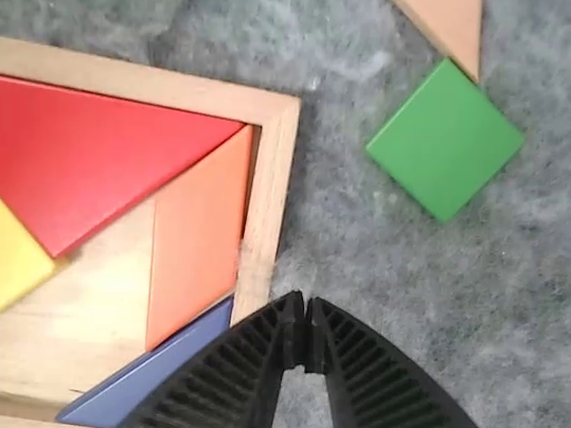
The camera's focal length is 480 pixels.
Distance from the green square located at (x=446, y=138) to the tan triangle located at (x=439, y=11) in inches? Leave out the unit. 1.4
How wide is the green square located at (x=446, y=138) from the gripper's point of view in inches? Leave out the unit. 1.4
